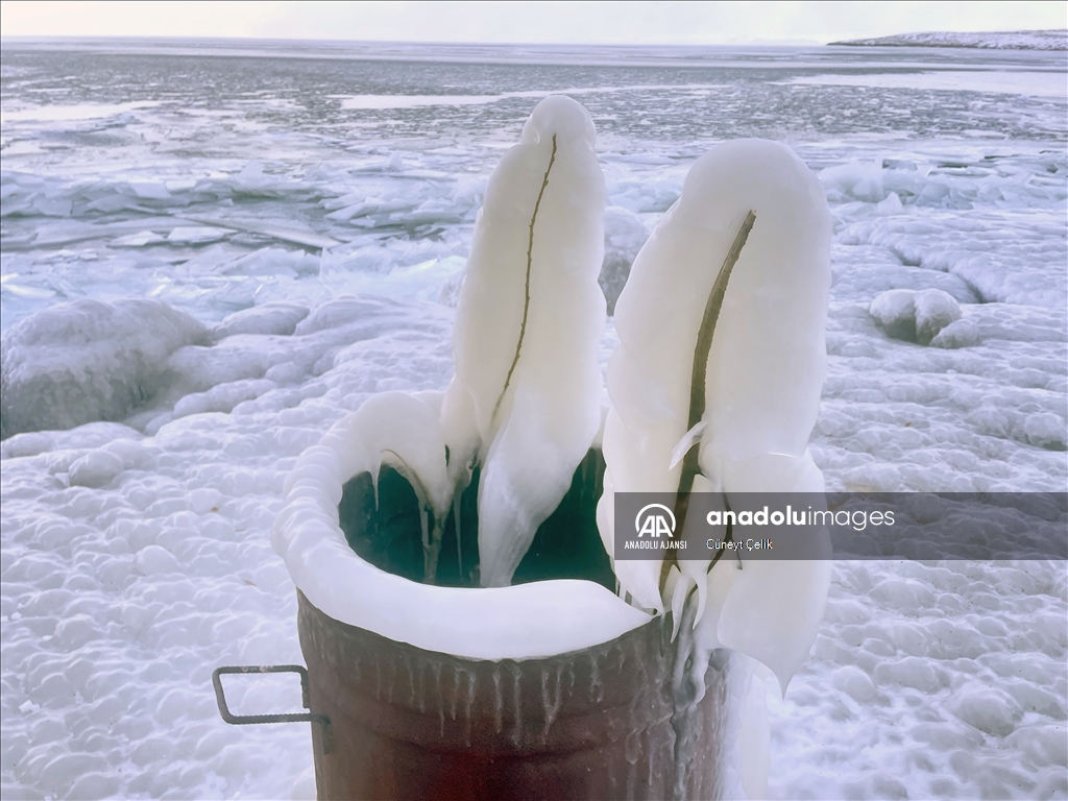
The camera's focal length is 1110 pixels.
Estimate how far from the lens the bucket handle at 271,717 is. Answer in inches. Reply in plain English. In this image, the depth of the bucket handle at 271,717 is roughly 59 in.
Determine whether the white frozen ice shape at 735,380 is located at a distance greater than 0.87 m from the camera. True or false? True
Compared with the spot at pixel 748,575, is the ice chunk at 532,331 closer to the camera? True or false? False
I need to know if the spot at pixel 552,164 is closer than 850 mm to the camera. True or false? False
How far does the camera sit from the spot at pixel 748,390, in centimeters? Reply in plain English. The depth of the spot at pixel 748,390 is 119 cm.
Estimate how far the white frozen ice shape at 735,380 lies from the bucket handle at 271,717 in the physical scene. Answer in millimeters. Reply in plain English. The 3D distance between the bucket handle at 271,717 and the white frozen ice shape at 735,380 comes to 780 mm.
